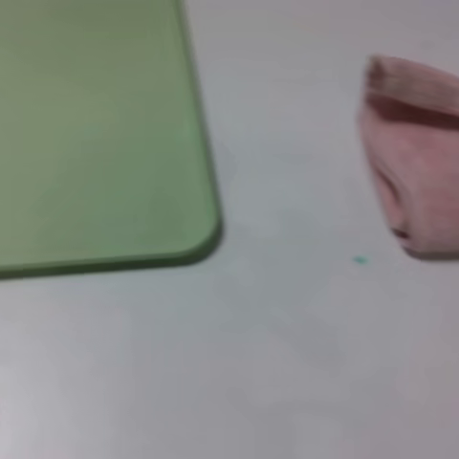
axial distance tip to the towel near (437,129): 34.0 cm
the towel near (437,129) side relative to gripper (left/right): right
